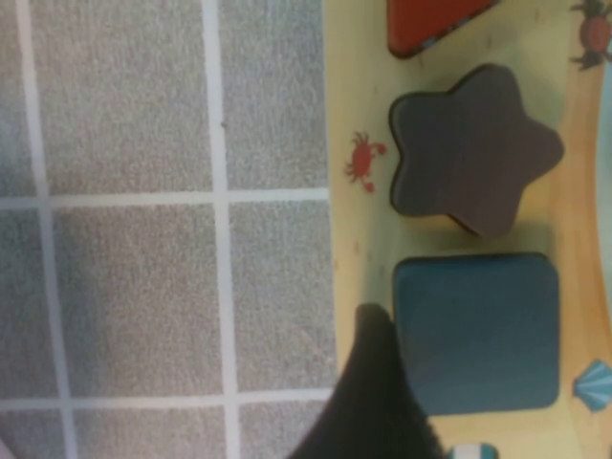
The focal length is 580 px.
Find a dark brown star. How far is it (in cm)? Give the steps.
Location: (470, 147)
Edge pixels: (474, 69), (478, 234)
Size in the image = √((478 - 474)² + (234 - 69)²) = 165 px
True size ≈ 3.5 cm
Depth = focal length × true size / size in the image = 580 × 3.5 / 165 = 12.3 cm
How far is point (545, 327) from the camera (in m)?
0.13
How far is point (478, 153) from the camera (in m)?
0.12
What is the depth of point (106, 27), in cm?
12.5
